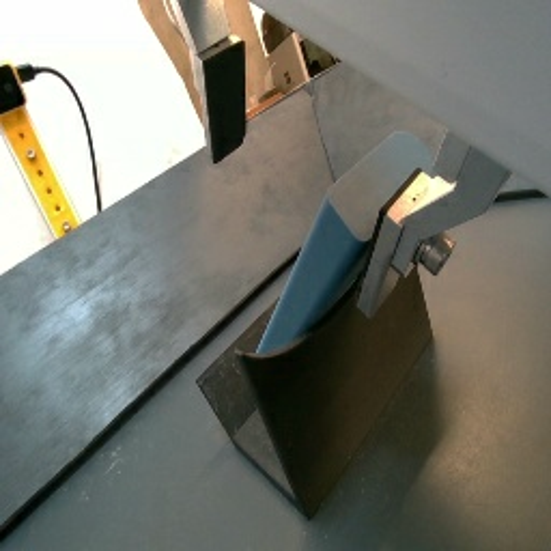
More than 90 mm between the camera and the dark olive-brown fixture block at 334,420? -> Yes
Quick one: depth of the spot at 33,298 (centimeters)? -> 37.1 cm
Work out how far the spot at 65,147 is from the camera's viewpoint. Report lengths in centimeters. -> 49.1 cm
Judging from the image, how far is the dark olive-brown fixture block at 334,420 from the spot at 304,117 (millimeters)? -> 473 mm
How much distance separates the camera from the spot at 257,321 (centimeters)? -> 26.1 cm
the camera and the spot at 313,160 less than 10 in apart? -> No
